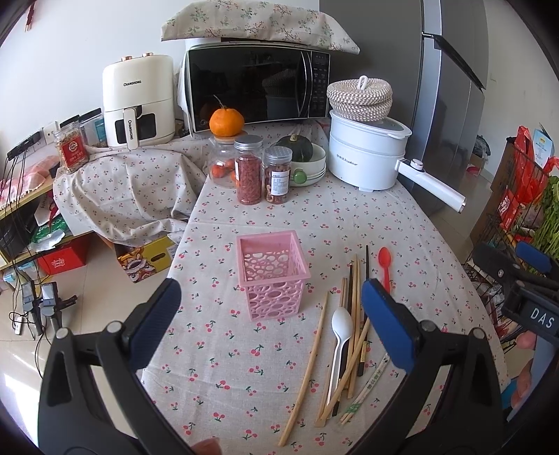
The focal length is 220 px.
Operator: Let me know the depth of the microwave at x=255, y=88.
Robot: 53.2 cm
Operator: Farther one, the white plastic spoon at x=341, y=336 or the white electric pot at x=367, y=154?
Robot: the white electric pot
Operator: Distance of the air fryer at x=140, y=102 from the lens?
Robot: 45.1 cm
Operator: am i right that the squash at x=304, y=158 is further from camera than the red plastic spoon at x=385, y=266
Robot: yep
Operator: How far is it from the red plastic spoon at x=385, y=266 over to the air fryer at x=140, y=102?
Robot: 71.1 cm
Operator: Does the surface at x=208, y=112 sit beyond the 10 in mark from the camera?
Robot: yep
